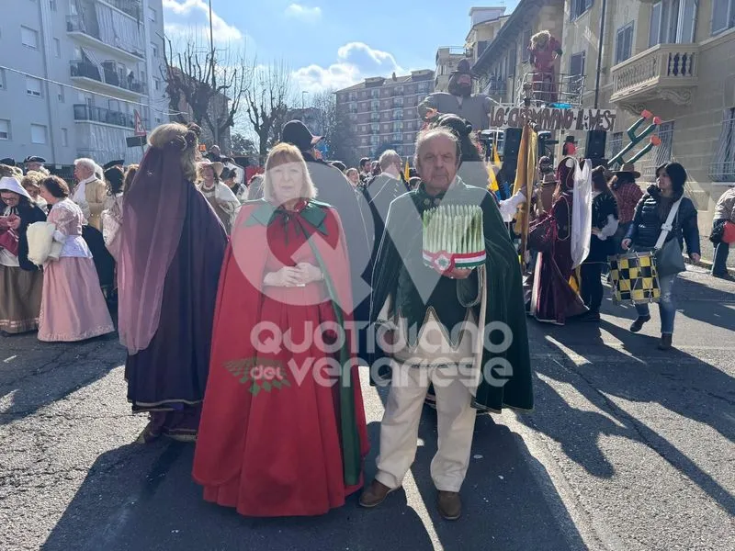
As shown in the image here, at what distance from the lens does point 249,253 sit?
2875mm

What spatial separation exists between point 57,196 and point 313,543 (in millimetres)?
5035

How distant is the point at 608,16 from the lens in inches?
744

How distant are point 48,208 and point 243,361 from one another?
544 cm

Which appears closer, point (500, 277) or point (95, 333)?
point (500, 277)

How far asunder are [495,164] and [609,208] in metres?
1.53

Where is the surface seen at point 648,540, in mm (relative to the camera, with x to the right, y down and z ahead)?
(1436, 1356, 2762)

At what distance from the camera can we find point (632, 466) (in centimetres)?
349

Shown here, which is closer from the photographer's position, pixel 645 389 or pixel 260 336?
pixel 260 336

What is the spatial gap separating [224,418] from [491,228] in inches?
68.2

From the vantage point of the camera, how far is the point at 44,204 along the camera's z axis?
22.6 feet

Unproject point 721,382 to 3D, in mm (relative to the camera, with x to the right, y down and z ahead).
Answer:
(3306, 999, 5039)

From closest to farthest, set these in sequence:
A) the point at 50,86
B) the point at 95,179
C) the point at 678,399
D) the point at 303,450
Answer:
the point at 303,450
the point at 678,399
the point at 95,179
the point at 50,86

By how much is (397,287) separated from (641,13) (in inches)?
709

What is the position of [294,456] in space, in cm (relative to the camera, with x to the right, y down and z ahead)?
(-37, 93, 276)

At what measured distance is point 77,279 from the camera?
6.09 m

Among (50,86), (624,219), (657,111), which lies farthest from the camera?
(50,86)

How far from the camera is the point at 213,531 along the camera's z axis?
278 cm

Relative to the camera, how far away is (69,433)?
3916mm

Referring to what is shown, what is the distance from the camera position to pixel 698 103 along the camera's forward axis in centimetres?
1403

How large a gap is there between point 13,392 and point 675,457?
5.26 m

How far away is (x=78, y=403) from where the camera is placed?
446cm

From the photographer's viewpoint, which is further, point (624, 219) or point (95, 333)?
point (624, 219)
